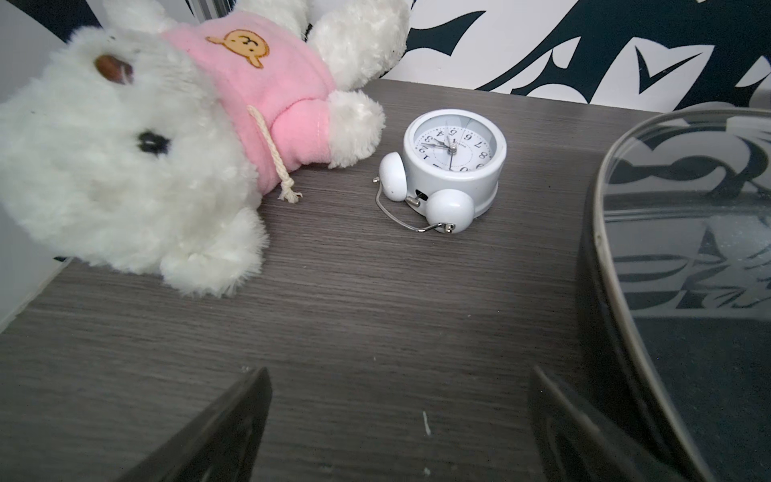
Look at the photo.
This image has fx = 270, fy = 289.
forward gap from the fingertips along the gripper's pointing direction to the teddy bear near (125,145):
2.7 inches
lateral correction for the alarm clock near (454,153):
right
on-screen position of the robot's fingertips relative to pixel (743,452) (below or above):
above
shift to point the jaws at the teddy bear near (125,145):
5.0 inches left and 2.5 inches up
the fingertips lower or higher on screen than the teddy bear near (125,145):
lower
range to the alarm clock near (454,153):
8.3 inches
